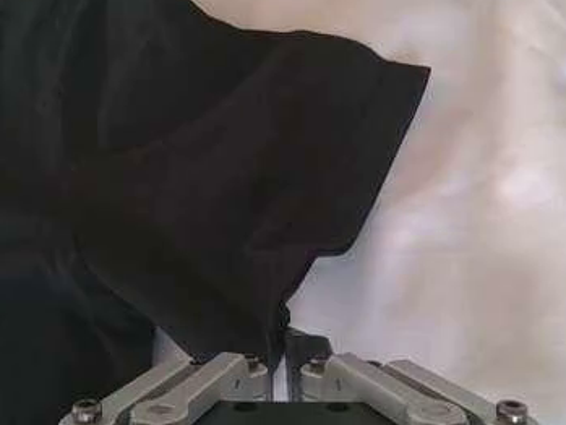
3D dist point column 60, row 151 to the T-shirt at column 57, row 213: 0.039m
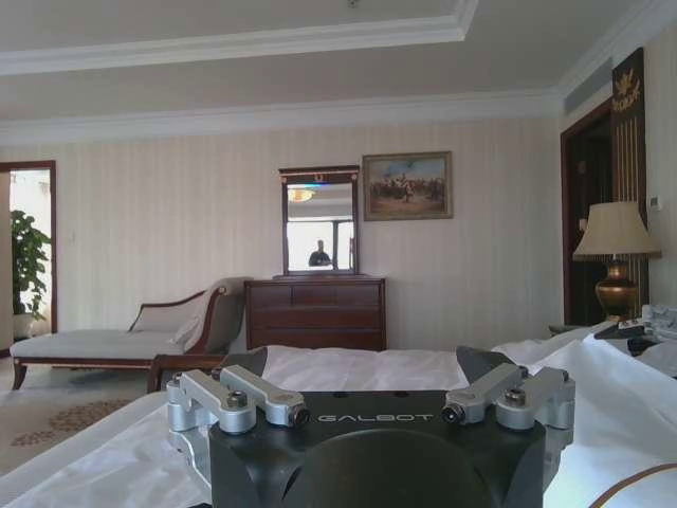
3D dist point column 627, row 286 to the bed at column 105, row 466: 2.568m
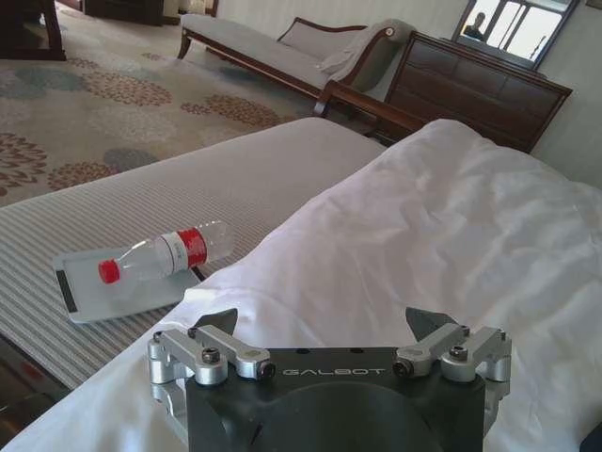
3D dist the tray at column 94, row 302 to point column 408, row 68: 2.867m
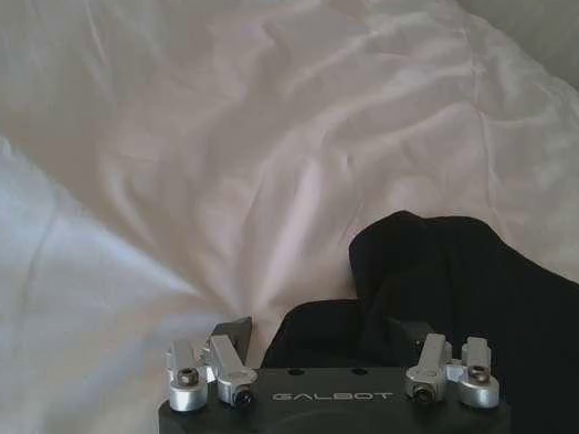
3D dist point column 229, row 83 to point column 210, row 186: 0.113m
